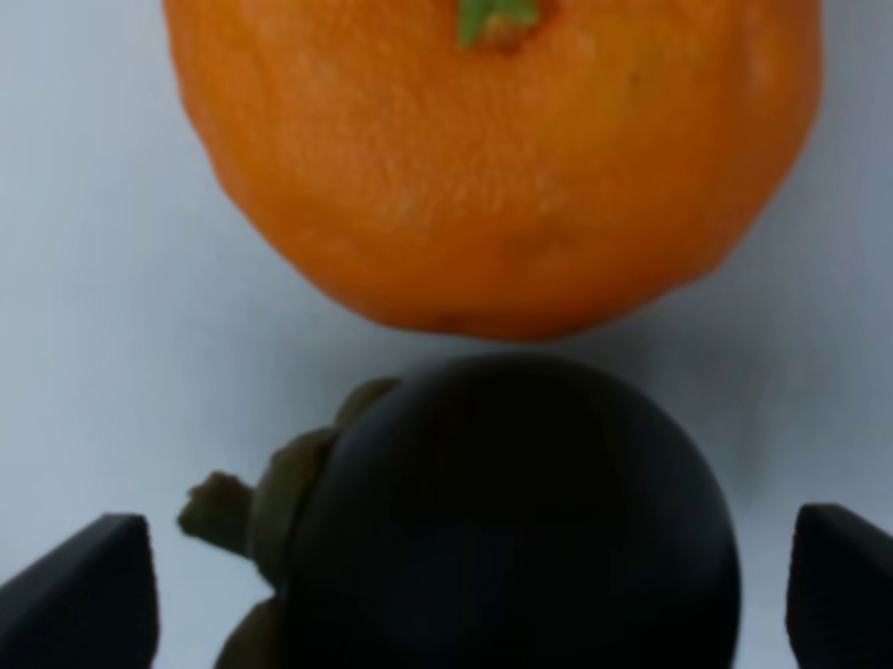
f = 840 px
The arm's lateral step to align the jaws with the dark purple round mangosteen at (509, 514) is 3 millimeters to the right.
In the tool frame, the round orange at (490, 154) is offset from the fingertips by 0 millimeters to the right, 59 millimeters up and 11 millimeters back.
On the wrist cam picture, the dark purple round mangosteen at (509, 514) is away from where the fingers aim, vertically, by 20 millimeters up.
